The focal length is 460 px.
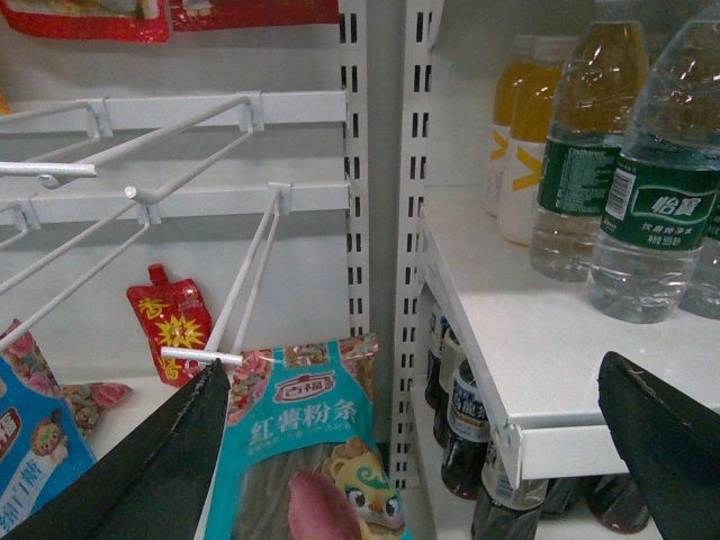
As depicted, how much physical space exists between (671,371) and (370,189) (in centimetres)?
37.6

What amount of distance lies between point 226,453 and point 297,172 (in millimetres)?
330

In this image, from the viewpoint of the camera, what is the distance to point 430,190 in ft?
1.814

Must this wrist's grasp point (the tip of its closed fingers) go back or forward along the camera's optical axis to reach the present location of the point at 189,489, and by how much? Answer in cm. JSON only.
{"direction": "back", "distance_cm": 1.9}

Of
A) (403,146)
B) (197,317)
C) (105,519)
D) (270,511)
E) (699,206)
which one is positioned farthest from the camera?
(197,317)

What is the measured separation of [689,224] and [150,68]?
1.593ft

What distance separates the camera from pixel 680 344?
0.315 m

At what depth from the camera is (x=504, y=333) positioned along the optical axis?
330 millimetres

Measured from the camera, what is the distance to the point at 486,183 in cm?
50.6

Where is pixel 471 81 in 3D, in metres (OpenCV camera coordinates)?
(0.109, -0.222, 0.490)

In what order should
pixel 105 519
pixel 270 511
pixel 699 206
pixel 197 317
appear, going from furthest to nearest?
1. pixel 197 317
2. pixel 270 511
3. pixel 699 206
4. pixel 105 519

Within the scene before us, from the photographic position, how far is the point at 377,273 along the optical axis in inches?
24.57

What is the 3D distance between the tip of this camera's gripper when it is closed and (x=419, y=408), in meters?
0.594

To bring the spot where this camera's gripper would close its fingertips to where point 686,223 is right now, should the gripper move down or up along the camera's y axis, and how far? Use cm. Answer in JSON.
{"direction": "up", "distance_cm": 6.2}

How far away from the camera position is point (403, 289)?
0.623 meters

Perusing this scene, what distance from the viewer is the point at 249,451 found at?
0.500 m

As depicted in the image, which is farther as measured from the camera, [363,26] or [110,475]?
[363,26]

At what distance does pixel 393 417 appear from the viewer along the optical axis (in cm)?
73.9

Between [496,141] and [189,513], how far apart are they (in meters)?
0.458

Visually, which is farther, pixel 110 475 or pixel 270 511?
pixel 270 511

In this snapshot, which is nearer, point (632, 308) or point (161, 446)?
point (161, 446)

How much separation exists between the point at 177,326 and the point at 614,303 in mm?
509

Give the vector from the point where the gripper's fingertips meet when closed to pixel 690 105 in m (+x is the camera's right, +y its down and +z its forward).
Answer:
(0.179, -0.129, 0.164)

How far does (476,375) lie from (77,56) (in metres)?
0.474

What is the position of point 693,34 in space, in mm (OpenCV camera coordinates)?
(187, -146, 261)

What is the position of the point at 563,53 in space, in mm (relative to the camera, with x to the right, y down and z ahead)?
(159, -193, 373)

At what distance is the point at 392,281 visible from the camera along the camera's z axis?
637 millimetres
